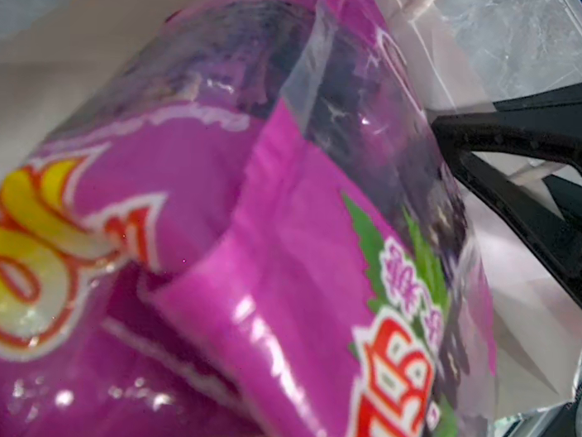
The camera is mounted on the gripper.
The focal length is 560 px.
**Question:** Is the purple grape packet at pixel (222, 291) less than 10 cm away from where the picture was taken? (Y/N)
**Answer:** Y

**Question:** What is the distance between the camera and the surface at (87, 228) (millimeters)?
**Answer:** About 70 mm

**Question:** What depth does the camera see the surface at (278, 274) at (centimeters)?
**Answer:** About 6.8 cm

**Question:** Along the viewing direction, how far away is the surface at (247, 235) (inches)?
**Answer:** About 2.6 in

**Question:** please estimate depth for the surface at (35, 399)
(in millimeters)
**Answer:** About 80 mm

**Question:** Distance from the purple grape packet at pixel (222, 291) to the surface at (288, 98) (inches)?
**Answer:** About 1.3 in

